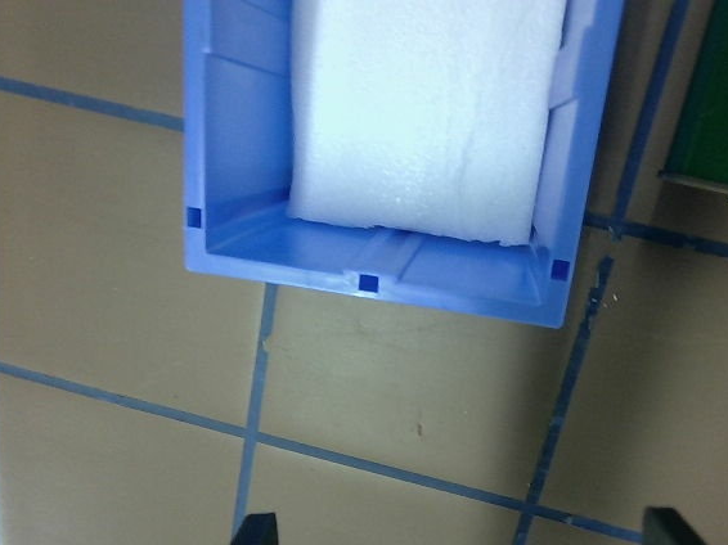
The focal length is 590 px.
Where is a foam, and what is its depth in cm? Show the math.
Pixel: (421, 95)
Opposite edges: (295, 119), (545, 122)
Span in pixels = √((545 − 295)² + (122 − 119)²) = 250 px
Real span ≈ 16.5 cm
Depth = focal length × real span ÷ span in pixels = 590 × 16.5 ÷ 250 = 38.9 cm
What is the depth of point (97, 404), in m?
0.529
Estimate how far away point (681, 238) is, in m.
0.416
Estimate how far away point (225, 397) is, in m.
0.507
